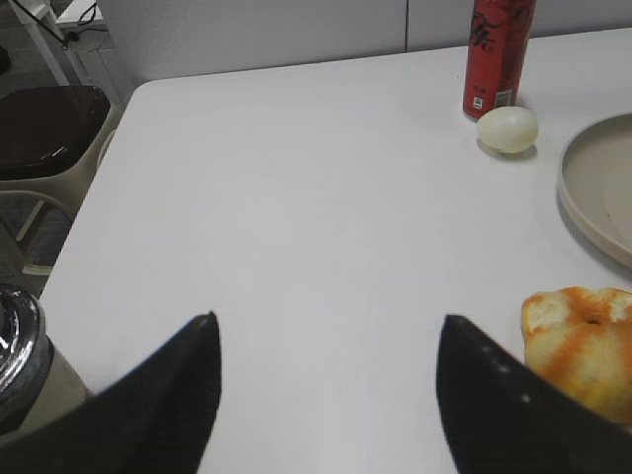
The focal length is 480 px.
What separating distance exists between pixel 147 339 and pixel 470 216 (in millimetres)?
296

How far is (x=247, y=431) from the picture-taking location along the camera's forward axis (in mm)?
337

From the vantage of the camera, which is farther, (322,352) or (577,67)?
(577,67)

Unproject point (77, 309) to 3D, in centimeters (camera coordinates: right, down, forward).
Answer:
(-20.9, 7.8, 42.9)

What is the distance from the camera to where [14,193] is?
1004 millimetres

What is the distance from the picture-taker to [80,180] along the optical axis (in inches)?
39.53

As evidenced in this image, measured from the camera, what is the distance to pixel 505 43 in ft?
1.505

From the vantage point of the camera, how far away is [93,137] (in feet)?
3.339

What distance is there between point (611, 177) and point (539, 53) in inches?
9.20

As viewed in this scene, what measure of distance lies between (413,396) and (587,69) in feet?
1.471

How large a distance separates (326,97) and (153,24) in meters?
0.245

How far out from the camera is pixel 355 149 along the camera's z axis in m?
0.522

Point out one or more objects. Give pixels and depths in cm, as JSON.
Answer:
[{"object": "chair", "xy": [44, 132], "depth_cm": 101.1}]

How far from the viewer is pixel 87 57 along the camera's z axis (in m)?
1.008

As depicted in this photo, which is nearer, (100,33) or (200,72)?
(200,72)

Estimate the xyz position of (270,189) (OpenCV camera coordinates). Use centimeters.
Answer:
(-4.7, -3.3, 49.9)

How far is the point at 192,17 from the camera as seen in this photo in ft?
2.039
